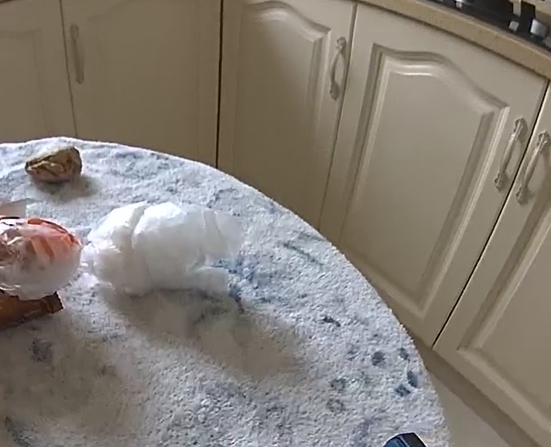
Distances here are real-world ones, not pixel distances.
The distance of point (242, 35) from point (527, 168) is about 73.6 cm.
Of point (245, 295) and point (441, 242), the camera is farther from point (441, 242).
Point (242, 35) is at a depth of 114.2 cm.
